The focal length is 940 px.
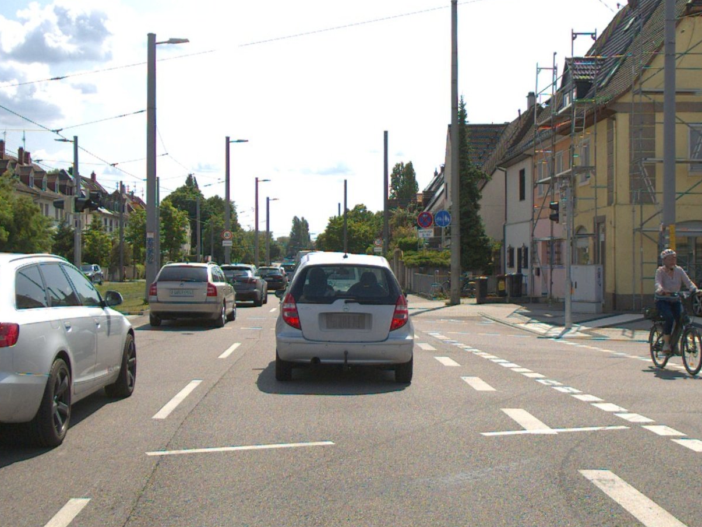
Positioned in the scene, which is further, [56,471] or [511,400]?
[511,400]

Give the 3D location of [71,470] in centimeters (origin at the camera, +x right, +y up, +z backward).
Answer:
(-192, -135, -644)

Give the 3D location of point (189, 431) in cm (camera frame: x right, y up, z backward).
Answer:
(-137, -135, -796)

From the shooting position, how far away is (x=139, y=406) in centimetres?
924

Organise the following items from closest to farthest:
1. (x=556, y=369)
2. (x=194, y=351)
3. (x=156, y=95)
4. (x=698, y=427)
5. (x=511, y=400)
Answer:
(x=698, y=427), (x=511, y=400), (x=556, y=369), (x=194, y=351), (x=156, y=95)

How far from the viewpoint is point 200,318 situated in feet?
71.0

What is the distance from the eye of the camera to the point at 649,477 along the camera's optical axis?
22.0 ft

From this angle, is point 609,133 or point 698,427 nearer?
point 698,427

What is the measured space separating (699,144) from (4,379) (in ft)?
87.7

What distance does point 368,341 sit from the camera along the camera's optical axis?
11076 mm

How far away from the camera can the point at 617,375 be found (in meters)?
12.8

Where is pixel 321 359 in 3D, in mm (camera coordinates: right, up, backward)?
(-362, -1110, -11338)

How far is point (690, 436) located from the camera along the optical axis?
821cm

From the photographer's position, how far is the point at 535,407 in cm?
975

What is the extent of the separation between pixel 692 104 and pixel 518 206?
15356 mm

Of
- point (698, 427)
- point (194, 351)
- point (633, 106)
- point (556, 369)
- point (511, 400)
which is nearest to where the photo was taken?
point (698, 427)

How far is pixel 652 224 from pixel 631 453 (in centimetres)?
2317

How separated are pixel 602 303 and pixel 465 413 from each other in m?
20.5

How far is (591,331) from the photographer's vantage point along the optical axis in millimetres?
22831

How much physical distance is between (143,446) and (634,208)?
24.5m

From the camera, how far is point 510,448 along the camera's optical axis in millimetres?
7506

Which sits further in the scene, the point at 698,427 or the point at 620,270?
the point at 620,270

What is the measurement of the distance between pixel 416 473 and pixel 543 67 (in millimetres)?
30047
